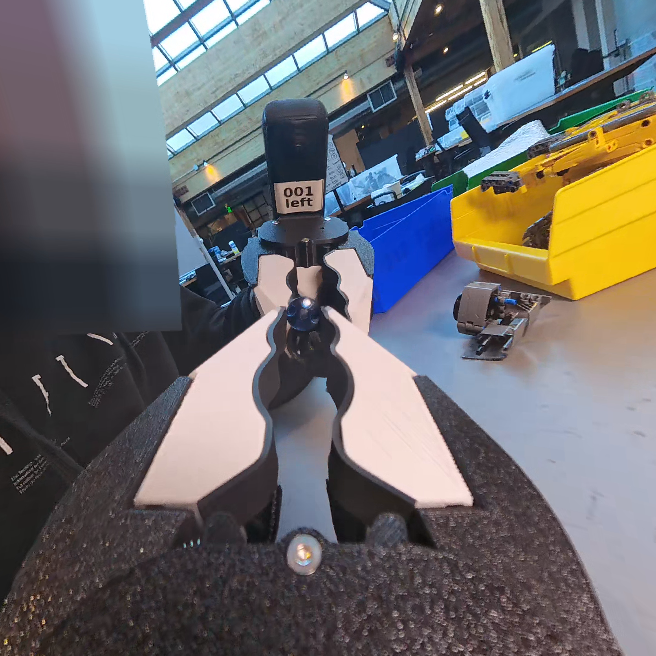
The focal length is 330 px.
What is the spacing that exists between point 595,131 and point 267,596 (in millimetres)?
438

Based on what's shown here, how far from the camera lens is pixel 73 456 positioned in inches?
8.47

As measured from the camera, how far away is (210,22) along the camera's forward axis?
495.8 centimetres

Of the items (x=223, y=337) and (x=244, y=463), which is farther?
(x=223, y=337)

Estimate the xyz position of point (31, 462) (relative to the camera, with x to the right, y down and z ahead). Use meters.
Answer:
(-0.190, 0.087, 0.194)

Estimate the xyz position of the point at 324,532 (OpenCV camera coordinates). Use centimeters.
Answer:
(-0.3, 13.0, 20.1)

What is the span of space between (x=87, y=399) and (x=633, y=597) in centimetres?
32.9

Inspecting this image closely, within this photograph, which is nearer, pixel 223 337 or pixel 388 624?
pixel 388 624

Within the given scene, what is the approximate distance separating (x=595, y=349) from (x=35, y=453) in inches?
15.30

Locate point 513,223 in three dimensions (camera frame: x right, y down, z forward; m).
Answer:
(0.246, -0.138, 0.466)

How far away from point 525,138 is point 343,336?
740 millimetres

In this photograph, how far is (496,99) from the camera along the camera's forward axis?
3.579 metres

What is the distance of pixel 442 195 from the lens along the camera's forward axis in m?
0.589

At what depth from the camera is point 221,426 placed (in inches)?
2.98

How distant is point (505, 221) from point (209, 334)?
0.424 m

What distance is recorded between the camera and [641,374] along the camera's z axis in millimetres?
211

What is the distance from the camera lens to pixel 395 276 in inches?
19.82

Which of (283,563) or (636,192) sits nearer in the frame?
(283,563)

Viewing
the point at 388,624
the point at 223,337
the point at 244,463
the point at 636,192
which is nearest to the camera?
the point at 388,624

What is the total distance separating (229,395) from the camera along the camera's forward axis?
0.085m

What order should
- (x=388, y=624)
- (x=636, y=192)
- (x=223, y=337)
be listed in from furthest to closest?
(x=223, y=337), (x=636, y=192), (x=388, y=624)

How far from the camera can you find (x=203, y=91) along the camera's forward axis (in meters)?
4.627

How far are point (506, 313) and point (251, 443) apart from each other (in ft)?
1.004
